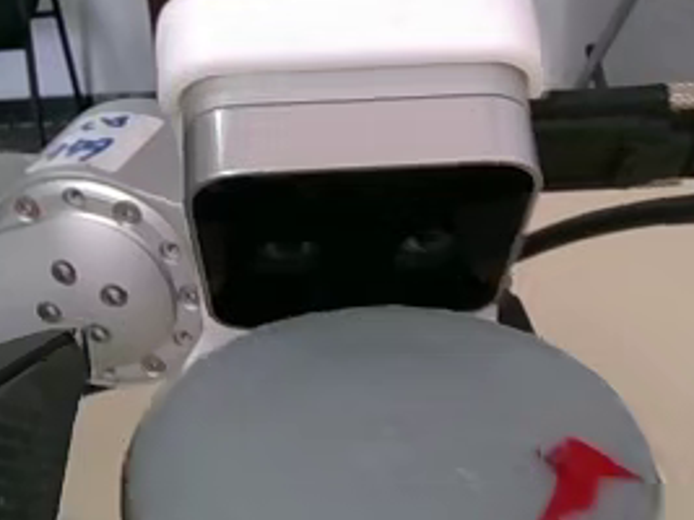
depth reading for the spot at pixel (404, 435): 8.3 centimetres
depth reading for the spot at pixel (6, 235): 23.2 centimetres
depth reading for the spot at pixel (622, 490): 8.1 centimetres
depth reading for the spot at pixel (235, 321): 13.3 centimetres
